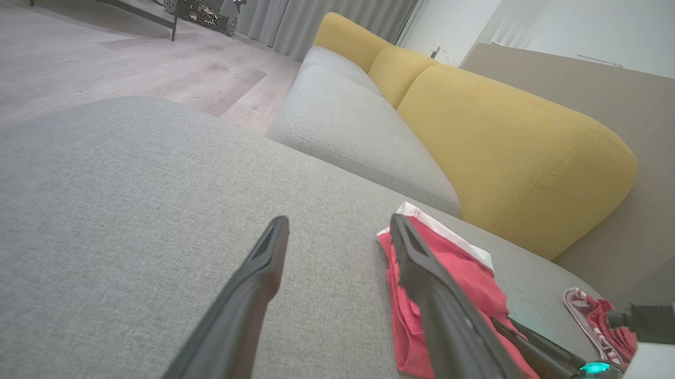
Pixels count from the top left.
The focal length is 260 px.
<question>Can you tell how far the spot at (138, 362) is from the camera in inches? Just the number.</question>
<answer>5.3</answer>
<question>In terms of distance to the camera, which is greater: the spot at (184, 22) or the spot at (305, 119)?</question>
<answer>spot at (184, 22)</answer>
<question>I'm trying to figure out how much farther back the spot at (490, 92) is than the spot at (564, 220). Any idea in inches? Just the number.</question>
<answer>8.9</answer>
